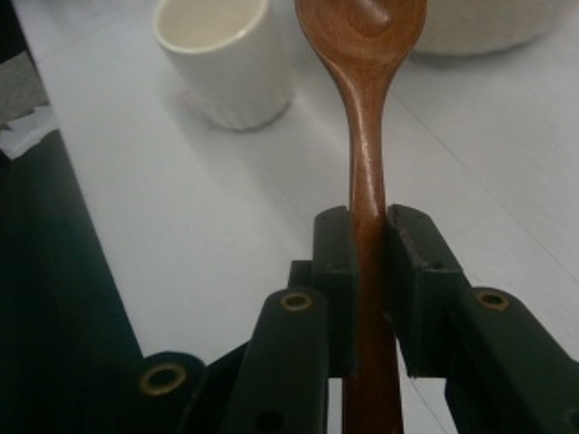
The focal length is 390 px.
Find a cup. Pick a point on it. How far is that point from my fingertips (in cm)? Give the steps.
Where the fingertips would meet: at (365, 239), depth: about 11.2 cm
Cup: at (198, 22), depth: about 22.6 cm
Ahead = object depth - fingertip depth = 22.6 - 11.2 = 11.4 cm
Right of the fingertips: about -8.7 cm
Down from the fingertips: about -11.9 cm
Distance = sqrt(ahead^2 + right^2 + down^2) = sqrt(11.4^2 + (-8.7)^2 + (-11.9)^2) = 18.6 cm
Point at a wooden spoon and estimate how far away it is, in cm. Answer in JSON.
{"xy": [362, 31], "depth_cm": 11.3}
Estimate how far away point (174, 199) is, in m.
0.24
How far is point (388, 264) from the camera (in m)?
0.09
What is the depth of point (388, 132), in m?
0.24
